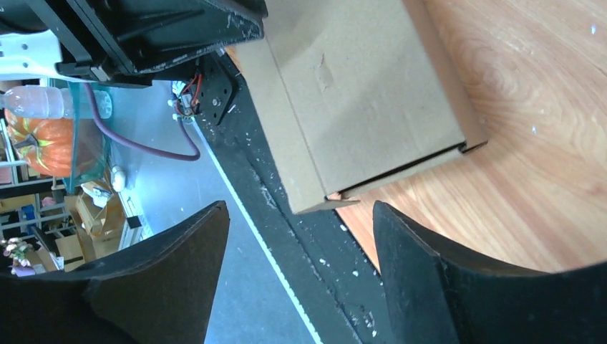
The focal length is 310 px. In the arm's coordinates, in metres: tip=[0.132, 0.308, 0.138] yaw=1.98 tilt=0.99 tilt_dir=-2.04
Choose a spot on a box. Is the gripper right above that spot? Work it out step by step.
Box: pixel (367, 114)
Where the gripper would land: (364, 184)
Offset right in the image ≈ 0.003 m
Offset up in the image ≈ 0.044 m
Image right, in the arm's axes = (cos(yaw), sin(yaw)) = (cos(1.98), sin(1.98)) = (-0.398, 0.917)
Image up, in the arm's axes = (-sin(yaw), cos(yaw)) = (-0.917, -0.398)
Move = offset right * image right + offset up * image up = 0.003 * (-0.398, 0.917) + 0.044 * (-0.917, -0.398) = (-0.042, -0.015) m
Target = tip + move = (0.132, 0.308) + (-0.042, -0.015) = (0.090, 0.293) m
Distance to move = sqrt((-0.042)^2 + (-0.015)^2) = 0.045 m
Lined up (within 0.02 m)? 0.045 >= 0.02, so no
